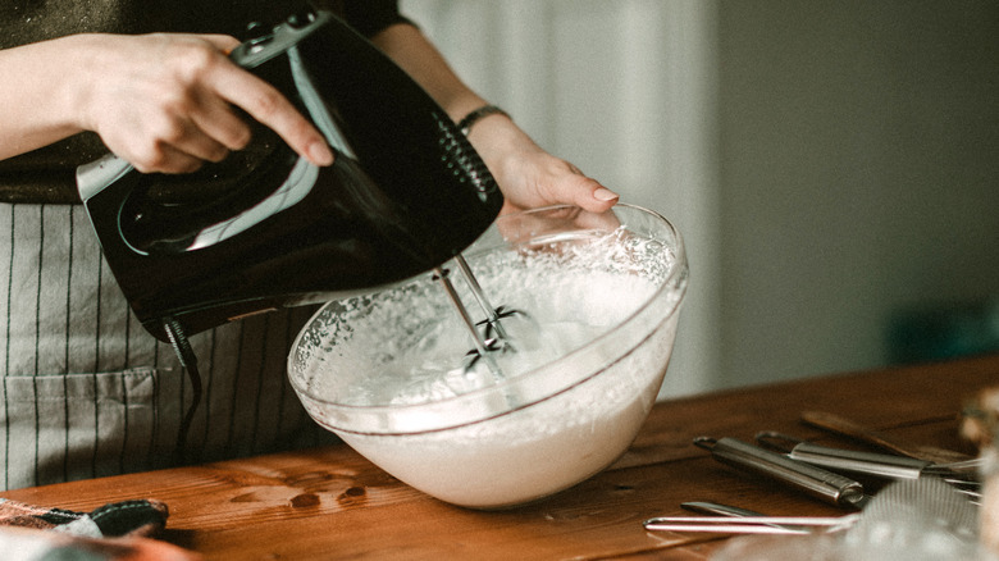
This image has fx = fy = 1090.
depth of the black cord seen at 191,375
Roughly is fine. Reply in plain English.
The depth is 65 cm.
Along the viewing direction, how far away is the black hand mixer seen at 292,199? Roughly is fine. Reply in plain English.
It's 54 cm away.
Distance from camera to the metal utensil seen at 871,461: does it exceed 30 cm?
yes
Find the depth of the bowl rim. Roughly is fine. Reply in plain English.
54 cm or so.
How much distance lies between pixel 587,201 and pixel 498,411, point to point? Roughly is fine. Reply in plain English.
About 19 cm apart.
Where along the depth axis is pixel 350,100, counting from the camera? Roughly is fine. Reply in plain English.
Approximately 52 cm.
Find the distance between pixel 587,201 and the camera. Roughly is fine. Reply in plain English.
Estimated at 66 cm.
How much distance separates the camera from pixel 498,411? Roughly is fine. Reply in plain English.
Roughly 52 cm from the viewpoint.
